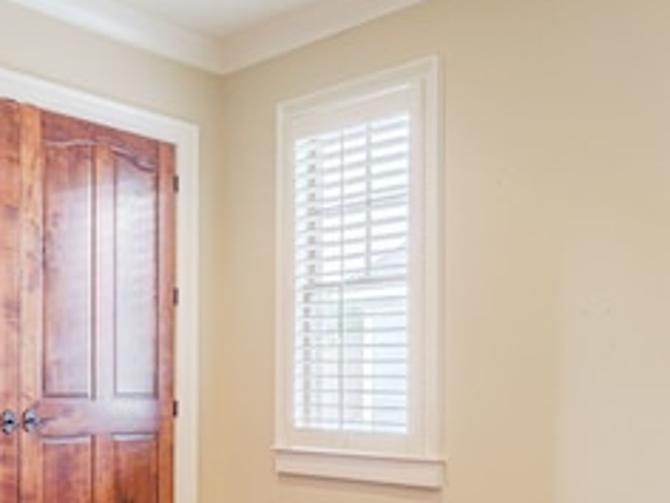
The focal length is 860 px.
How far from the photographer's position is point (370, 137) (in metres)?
4.42

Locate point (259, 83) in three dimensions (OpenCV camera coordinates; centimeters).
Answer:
(-41, -90, 502)

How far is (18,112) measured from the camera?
14.0 ft

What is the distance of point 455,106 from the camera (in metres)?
4.07

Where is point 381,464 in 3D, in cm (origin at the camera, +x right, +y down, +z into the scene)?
(23, 105, 410)

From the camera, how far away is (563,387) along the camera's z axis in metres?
3.50

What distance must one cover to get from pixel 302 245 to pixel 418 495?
1.49m

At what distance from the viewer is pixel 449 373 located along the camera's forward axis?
3894 millimetres

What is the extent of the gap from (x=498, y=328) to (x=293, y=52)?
6.53 ft

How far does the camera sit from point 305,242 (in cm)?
465

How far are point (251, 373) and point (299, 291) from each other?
0.58 m

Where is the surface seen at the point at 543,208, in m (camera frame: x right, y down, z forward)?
(0.88, -0.16, 3.68)

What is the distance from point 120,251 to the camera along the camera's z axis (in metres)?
4.60

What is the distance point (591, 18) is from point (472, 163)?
0.76 meters

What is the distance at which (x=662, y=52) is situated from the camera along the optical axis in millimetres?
3403

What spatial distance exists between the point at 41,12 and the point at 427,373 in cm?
254

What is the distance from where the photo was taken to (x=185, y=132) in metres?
4.98

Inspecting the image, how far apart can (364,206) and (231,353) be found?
1233mm
